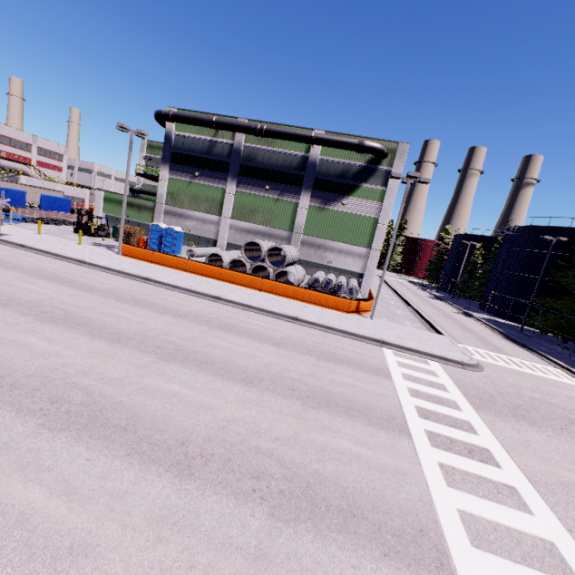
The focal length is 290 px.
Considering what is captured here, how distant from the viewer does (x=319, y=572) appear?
4.40 metres

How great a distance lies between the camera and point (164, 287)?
18.2 meters

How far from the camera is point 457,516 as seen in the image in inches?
234

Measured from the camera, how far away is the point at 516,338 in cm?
2522

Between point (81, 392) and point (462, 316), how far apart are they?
1407 inches

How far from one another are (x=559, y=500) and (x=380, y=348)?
349 inches

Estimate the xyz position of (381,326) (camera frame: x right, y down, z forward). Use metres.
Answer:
(6.23, 2.60, 19.17)

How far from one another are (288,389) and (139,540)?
5625mm

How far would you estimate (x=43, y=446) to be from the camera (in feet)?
18.1

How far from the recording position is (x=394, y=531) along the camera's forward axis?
534 cm

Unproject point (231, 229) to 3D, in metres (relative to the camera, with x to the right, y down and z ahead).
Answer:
(-6.01, -6.34, 31.45)

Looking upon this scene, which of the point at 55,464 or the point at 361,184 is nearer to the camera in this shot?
the point at 55,464

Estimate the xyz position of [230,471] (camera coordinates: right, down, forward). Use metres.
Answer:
(-1.14, 3.72, 5.87)

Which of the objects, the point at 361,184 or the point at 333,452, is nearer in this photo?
the point at 333,452

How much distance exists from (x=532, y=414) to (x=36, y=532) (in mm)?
15287

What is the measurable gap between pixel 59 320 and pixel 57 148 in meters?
92.7

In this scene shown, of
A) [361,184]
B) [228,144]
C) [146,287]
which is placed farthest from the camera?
[228,144]

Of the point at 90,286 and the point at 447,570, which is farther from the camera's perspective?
the point at 90,286

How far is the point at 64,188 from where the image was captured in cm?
7341

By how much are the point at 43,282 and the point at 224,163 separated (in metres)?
21.4

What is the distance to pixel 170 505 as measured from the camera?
4935 millimetres

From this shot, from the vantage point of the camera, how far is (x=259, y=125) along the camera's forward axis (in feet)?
91.1

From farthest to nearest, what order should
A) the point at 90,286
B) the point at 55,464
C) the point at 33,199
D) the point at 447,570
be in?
the point at 33,199 → the point at 90,286 → the point at 55,464 → the point at 447,570
